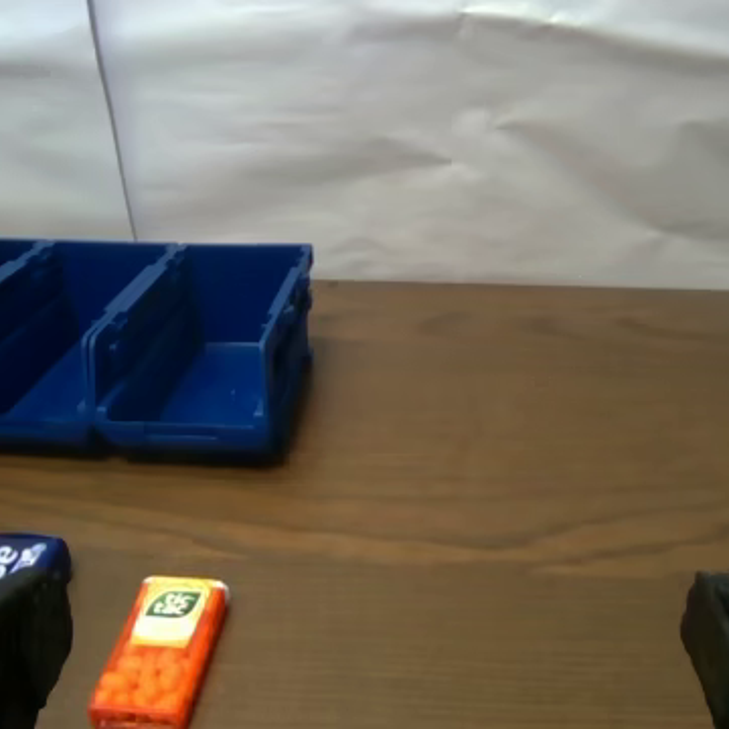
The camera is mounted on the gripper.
Q1. Which way should the wrist camera pan, right or left, to push the blue tray at <65, 343> out of the image soonest?
A1. right

Q2. Quick one, camera's view: which side of the orange pack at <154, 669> is closer to the gripper, left or right?
A2. right

